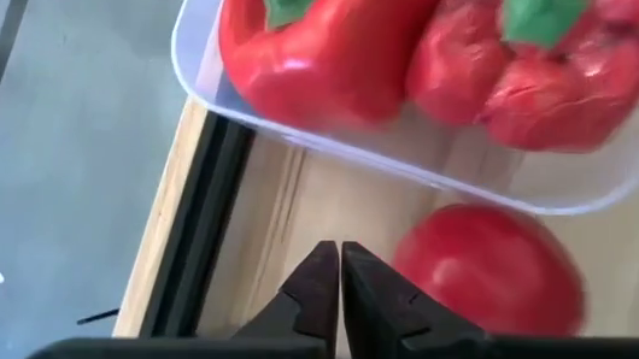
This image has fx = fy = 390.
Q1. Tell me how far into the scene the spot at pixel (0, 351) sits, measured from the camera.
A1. 119.9 centimeters

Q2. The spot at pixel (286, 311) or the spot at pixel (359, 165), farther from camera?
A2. The spot at pixel (359, 165)

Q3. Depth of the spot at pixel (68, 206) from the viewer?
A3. 120.7 centimeters

